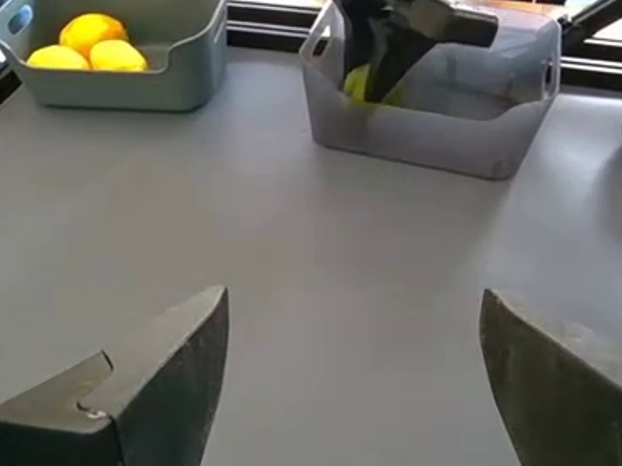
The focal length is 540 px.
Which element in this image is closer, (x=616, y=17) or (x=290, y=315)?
(x=290, y=315)

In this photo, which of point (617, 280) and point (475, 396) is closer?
point (475, 396)

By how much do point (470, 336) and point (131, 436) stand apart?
30.6 centimetres

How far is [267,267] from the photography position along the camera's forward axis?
0.380 metres

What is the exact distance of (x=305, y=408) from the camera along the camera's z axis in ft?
1.021

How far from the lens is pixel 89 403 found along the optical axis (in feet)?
0.206

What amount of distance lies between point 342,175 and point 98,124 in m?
0.233

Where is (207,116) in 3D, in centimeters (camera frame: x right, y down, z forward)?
(-9.6, -10.8, 50.0)

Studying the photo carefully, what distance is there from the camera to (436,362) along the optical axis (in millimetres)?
330

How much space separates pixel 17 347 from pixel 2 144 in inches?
8.80

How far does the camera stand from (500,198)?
42.3 centimetres

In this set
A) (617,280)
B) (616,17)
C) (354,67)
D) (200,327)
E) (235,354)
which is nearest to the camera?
(200,327)

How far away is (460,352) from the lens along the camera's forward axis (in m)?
0.334

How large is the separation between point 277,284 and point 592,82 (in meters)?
0.381

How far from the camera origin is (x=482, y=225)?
40.6cm

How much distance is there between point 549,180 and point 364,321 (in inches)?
8.09

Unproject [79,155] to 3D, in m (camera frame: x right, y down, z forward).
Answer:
(-0.201, -0.068, 0.466)

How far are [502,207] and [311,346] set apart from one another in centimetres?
18.9

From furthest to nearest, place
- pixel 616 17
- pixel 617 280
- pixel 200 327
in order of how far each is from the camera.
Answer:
1. pixel 616 17
2. pixel 617 280
3. pixel 200 327

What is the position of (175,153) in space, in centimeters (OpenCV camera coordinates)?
(-11.7, -6.9, 46.6)

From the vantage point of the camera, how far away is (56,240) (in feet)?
1.309

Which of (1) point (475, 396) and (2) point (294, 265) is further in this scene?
(2) point (294, 265)

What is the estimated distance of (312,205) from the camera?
421 mm
